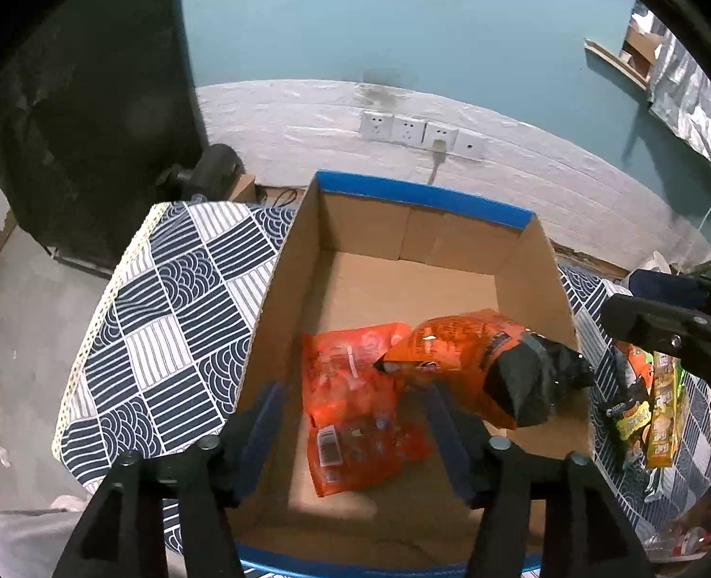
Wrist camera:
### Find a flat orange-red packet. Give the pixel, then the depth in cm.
356,422, 21.5 cm

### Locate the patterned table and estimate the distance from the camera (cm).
183,312, 28.5 cm

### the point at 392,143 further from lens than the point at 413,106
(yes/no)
yes

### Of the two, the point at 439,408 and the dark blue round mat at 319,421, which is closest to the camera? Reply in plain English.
I can't answer that: there isn't a dark blue round mat in the photo.

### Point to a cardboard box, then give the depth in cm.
279,293, 21.1 cm

